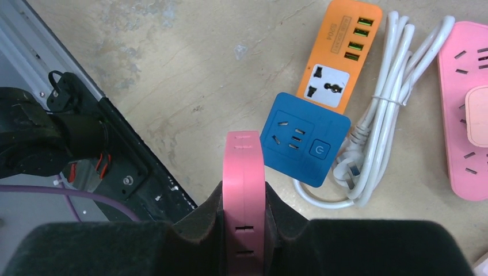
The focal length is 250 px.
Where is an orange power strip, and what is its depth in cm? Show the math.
Position in the image: (351, 22)
Edges: (315, 42), (363, 62)
Apparent span = √((363 − 315)² + (62 − 42)²) = 52 px
True span ≈ 4.8 cm
Distance = focal length × true span ÷ apparent span = 250 × 4.8 ÷ 52 = 23.1 cm
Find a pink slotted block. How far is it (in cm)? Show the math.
Position in the image: (463, 72)
Edges: (463, 22), (463, 198)
Apparent span = 198 − 22 = 176 px
True span ≈ 14.6 cm
Distance = focal length × true span ÷ apparent span = 250 × 14.6 ÷ 176 = 20.7 cm
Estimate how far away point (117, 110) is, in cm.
35.4
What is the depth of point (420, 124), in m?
0.243
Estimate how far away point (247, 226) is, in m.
0.100
